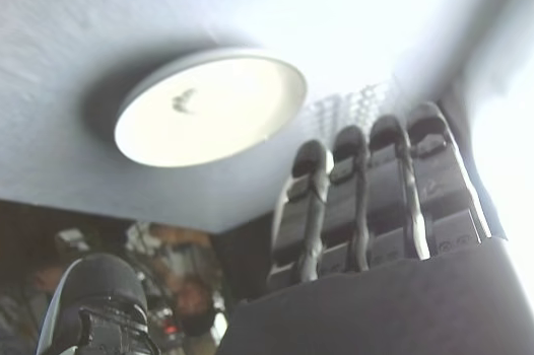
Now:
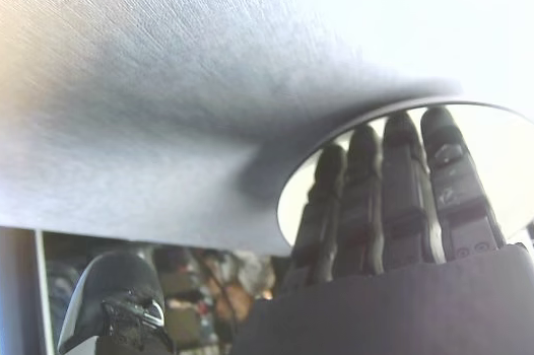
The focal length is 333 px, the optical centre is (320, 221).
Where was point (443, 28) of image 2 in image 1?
out of view
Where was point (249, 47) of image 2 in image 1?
[58, 3]
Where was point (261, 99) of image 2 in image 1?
[87, 43]
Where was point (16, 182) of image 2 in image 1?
out of view
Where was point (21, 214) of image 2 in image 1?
out of view
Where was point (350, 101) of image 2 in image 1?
[159, 40]
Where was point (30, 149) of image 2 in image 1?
out of view
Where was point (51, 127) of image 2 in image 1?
out of view
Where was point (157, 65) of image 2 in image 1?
[1, 22]
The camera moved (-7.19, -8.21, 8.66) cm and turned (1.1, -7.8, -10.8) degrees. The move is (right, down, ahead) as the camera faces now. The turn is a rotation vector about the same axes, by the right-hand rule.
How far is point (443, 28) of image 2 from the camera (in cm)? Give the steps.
Match in image 1: out of view, so can't triangulate
Estimated depth ~ 12.8 cm
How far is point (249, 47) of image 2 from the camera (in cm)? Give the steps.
Match in image 1: (58, 3)
Lens distortion: too large to triangulate
Estimated depth ~ 11.7 cm
